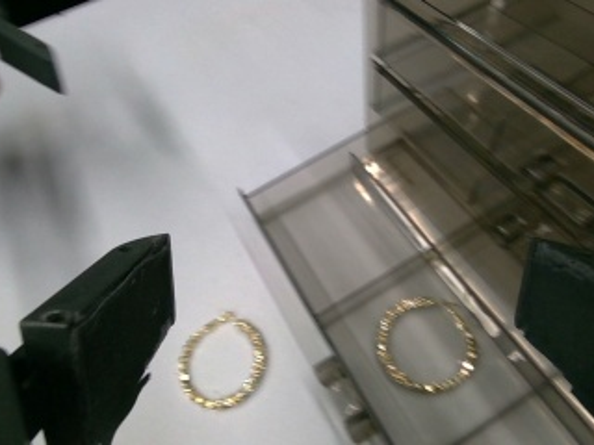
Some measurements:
Of pixel (502, 406) and pixel (166, 115), which is a longer way from the camera?
=> pixel (166, 115)
distance from pixel (281, 145) to pixel (426, 286) in m?
=> 0.131 metres
Using depth, how far is pixel (166, 115) from pixel (284, 397) in m?
=> 0.220 metres
Of the two, pixel (426, 286) and pixel (281, 145), which is closest to the camera?
=> pixel (426, 286)
How far does pixel (67, 191) lie from the point of view of this shot in m?
=> 0.279 metres
Range to pixel (284, 397) in m?
=> 0.186 metres
Estimate the distance from the camera to pixel (591, 121). Answer in m.
=> 0.112 metres
